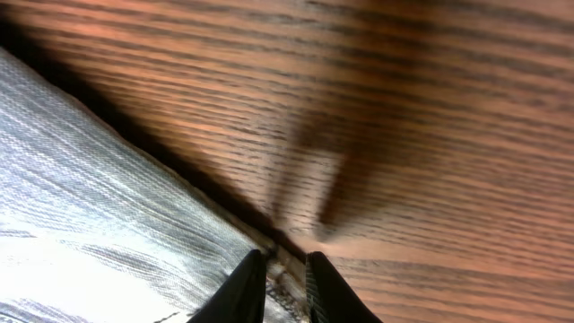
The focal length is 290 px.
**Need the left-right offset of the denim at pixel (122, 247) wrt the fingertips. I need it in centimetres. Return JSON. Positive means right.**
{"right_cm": -5.8}

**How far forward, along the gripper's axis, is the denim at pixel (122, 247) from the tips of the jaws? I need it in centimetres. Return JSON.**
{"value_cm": 0.9}

